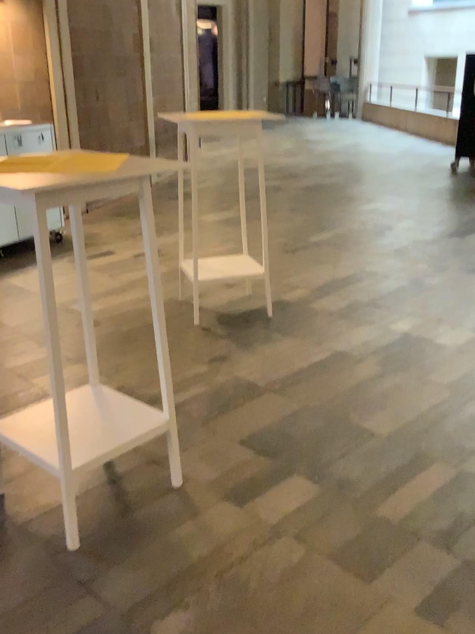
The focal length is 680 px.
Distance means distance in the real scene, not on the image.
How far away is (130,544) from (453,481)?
122 cm

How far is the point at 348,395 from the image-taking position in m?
3.18

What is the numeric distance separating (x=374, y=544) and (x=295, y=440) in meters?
0.69

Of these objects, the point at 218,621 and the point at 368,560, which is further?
the point at 368,560

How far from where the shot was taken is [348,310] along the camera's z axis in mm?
4311

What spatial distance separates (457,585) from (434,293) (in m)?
2.83

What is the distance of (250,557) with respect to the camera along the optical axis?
2.14 metres

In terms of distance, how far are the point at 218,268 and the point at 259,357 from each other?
0.68 m

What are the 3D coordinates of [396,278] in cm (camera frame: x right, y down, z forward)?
(115, -28, 491)

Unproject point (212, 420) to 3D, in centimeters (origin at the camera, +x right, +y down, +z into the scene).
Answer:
(-11, 46, 297)

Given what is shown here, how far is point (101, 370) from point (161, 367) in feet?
4.72

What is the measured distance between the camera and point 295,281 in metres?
4.83

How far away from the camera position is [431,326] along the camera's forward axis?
404 centimetres

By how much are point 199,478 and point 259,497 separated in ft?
0.85

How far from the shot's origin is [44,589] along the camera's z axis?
6.60 feet

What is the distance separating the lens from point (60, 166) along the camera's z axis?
204 centimetres

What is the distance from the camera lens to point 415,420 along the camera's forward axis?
2949mm

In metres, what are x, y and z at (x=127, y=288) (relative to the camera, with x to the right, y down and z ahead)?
(-0.79, -0.21, 4.82)

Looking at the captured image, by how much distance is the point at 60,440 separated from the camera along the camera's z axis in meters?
2.09
